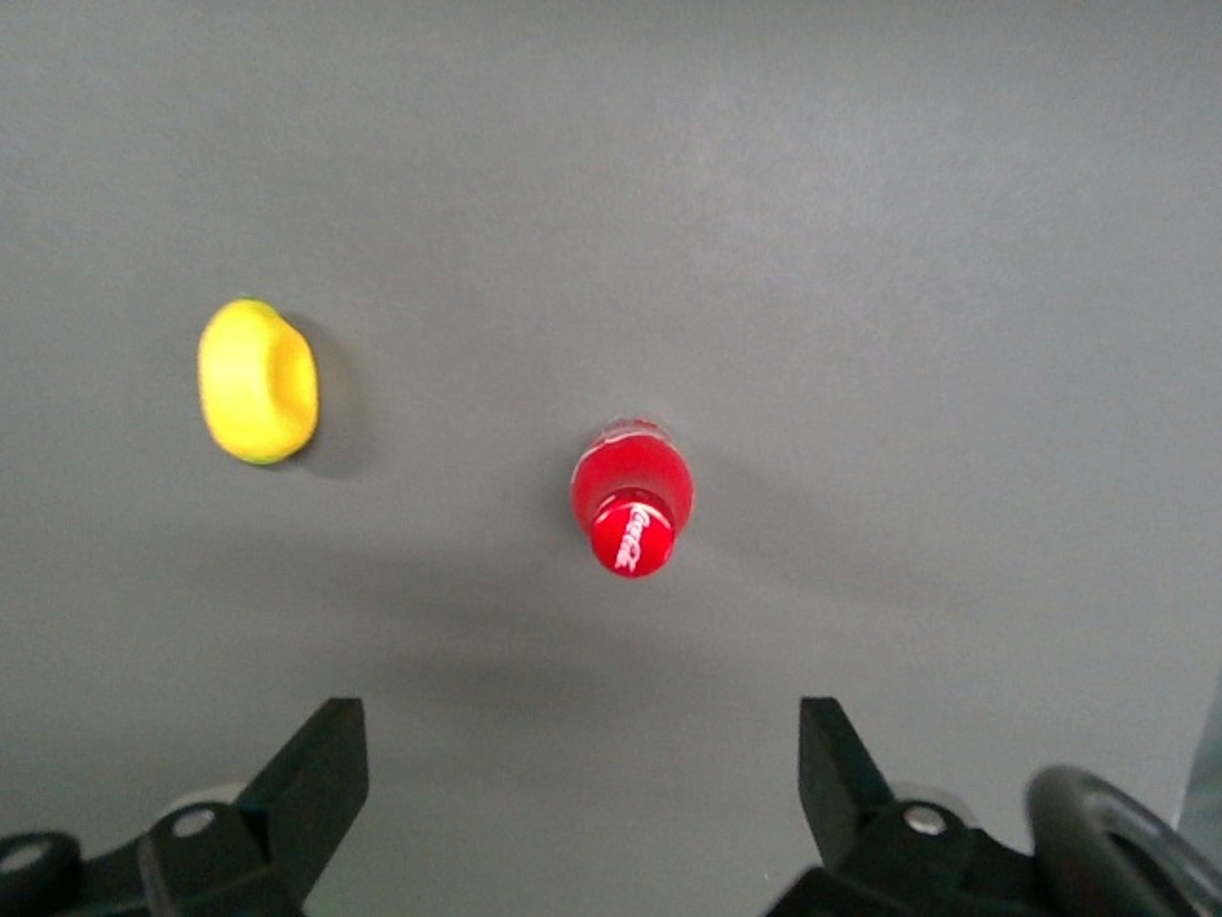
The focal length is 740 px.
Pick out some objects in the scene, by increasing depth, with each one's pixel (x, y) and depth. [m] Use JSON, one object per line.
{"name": "red bottle", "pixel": [632, 491], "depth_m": 0.232}
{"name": "yellow plastic object", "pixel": [258, 381], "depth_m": 0.355}

